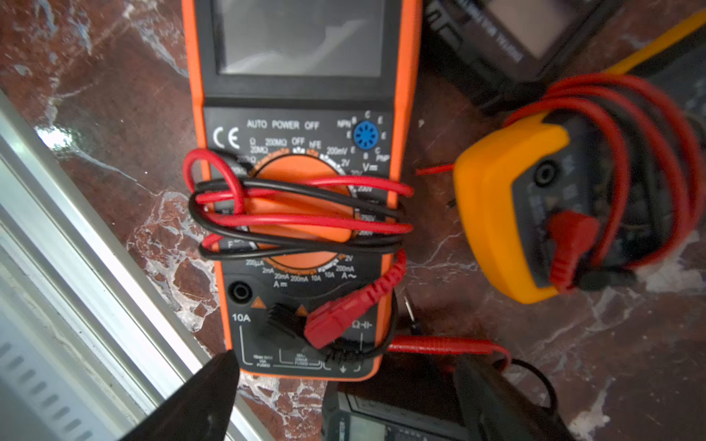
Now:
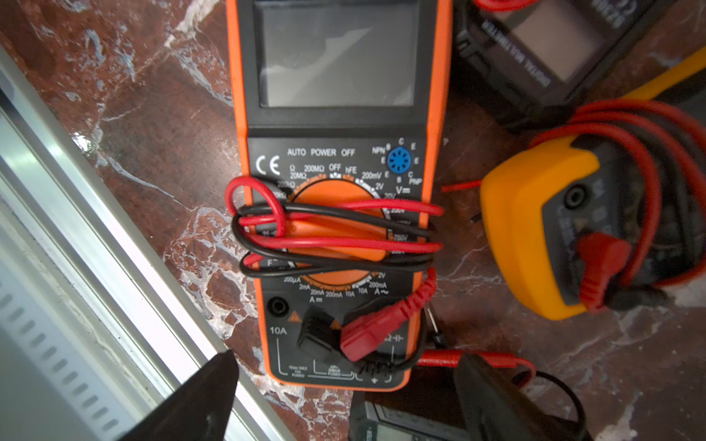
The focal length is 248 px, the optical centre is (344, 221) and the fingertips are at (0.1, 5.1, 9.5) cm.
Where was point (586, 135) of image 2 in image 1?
[557, 110]
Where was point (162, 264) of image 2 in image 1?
[126, 253]
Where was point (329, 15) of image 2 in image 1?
out of view
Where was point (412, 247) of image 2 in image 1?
[380, 227]
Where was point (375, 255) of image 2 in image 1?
[340, 235]
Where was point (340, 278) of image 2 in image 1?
[305, 261]
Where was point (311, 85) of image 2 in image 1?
[272, 51]
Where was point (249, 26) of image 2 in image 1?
out of view
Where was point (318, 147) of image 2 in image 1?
[280, 119]
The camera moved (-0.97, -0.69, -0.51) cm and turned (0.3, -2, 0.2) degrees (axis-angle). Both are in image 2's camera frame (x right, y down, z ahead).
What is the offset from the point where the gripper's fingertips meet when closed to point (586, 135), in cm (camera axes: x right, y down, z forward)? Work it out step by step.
Match in image 1: (557, 110)
Lens distortion: small, but non-square pixels can throw off triangulation
Depth ≈ 9.0 cm
Right of the camera ≈ 8.8 cm
Down from the camera ≈ -2.9 cm
From the fingertips = (right, down, depth) - fingertips = (8.8, -2.9, 9.0) - (0.1, 5.1, 9.5) = (8.7, -8.0, -0.5) cm
Is that point where the fingertips would close? no
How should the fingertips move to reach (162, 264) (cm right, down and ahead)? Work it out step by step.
Match in image 1: (126, 253)
Lens distortion: small
With the camera's turn undone = (126, 253) rotated by (-0.3, 2, -0.2) degrees = (141, 254)
Shift in x = 141 - 162 = -21 px
Pixels from centre = 141 - 344 = -203 px
Depth = (focal length · move right - pixels from centre · move ahead) / shift = (248 · (-0.97) - (-203) · (-0.51)) / (-21) = (-240.56 - 103.53) / (-21) = -344.09 / (-21) = 16.4 cm
Right of the camera = (x - centre x) · depth / focal length = (162 - 344) · 16.4 / 248 = -12.0 cm
Down from the camera = (y - centre y) · depth / focal length = (264 - 221) · 16.4 / 248 = 2.8 cm
From the fingertips = (right, down, depth) - fingertips = (-12.0, 2.8, 16.4) - (0.1, 5.1, 9.5) = (-12.1, -2.3, 6.9) cm
Is that point where the fingertips would close? no
